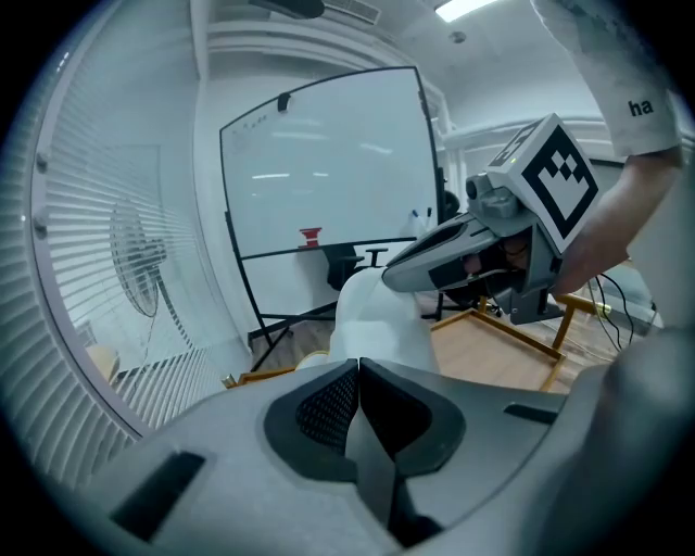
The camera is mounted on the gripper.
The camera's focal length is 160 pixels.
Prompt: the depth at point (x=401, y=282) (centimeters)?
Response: Approximately 14.1 cm

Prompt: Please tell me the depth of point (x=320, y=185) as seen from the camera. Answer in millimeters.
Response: Approximately 704 mm

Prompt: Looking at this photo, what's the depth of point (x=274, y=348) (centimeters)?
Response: Approximately 121.1 cm

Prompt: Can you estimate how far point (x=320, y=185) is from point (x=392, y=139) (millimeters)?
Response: Approximately 383 mm

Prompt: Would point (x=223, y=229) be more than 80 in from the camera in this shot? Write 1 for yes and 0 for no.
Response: 0

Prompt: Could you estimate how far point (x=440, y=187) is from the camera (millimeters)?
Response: Approximately 610 mm

